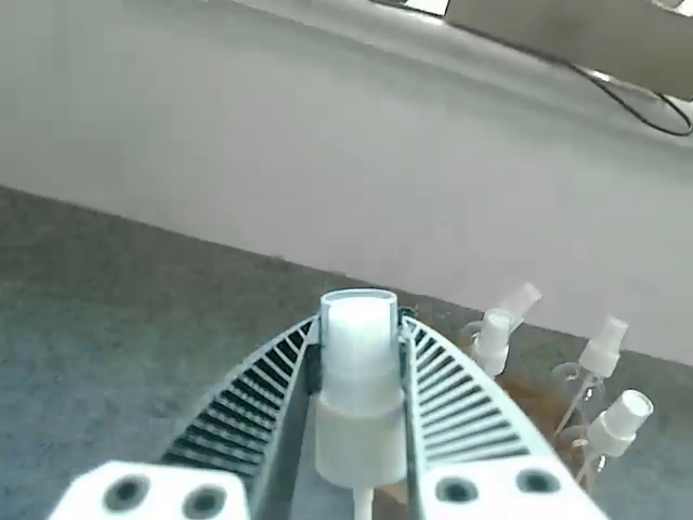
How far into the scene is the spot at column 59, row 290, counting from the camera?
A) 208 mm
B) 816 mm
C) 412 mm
C
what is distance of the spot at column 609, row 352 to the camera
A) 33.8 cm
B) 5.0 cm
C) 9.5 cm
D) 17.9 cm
A
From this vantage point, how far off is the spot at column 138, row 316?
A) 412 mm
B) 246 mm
A
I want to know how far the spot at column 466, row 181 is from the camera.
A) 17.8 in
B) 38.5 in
A
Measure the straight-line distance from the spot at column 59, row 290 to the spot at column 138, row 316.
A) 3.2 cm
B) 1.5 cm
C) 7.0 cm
C
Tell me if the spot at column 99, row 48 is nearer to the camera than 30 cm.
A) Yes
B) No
B
